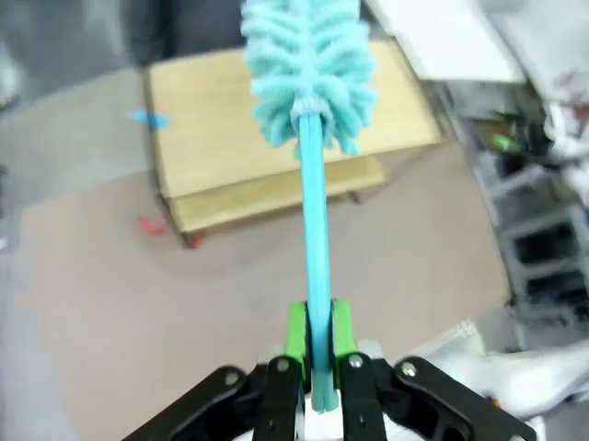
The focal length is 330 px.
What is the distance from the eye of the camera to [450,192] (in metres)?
0.875

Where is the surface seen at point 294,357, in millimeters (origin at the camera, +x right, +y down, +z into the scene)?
(-2, 46, 110)

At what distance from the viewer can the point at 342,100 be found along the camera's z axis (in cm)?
13.4

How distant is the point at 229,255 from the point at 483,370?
712mm

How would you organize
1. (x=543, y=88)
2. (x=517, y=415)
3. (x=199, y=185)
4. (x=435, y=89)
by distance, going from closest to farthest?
(x=199, y=185)
(x=517, y=415)
(x=543, y=88)
(x=435, y=89)

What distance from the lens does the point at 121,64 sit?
65.46 inches

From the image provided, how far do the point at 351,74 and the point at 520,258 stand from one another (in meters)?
2.202

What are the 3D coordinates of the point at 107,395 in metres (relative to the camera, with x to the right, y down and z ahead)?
(-0.412, 0.363, 0.566)

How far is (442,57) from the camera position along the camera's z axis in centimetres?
100.9

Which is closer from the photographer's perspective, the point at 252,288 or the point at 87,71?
the point at 252,288

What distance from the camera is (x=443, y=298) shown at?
0.798 m

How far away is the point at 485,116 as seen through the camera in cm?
212.6

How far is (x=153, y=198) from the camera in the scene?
0.692 metres

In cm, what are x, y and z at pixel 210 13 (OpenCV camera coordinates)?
(-18.7, -44.6, 58.3)

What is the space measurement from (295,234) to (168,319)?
33.3 centimetres

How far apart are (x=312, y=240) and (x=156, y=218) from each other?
63.6 cm

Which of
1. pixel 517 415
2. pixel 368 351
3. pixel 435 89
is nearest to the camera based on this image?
pixel 368 351

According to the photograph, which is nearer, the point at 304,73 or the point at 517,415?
the point at 304,73

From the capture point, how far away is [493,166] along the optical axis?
202.8cm

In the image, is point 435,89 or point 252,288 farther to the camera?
point 435,89

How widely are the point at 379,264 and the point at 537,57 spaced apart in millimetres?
1838

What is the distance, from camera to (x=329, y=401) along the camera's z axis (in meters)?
0.132

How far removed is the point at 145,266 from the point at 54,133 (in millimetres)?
1538
